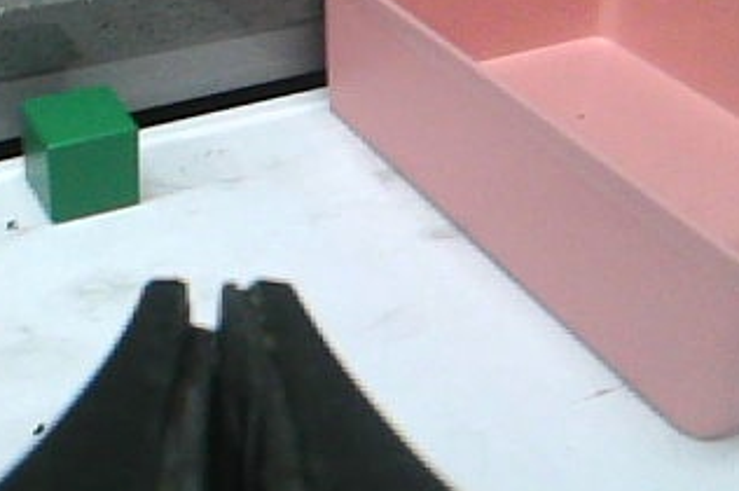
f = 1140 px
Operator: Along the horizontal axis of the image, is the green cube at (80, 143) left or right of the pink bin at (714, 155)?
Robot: left
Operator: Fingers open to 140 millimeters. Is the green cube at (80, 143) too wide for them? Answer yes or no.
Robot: no
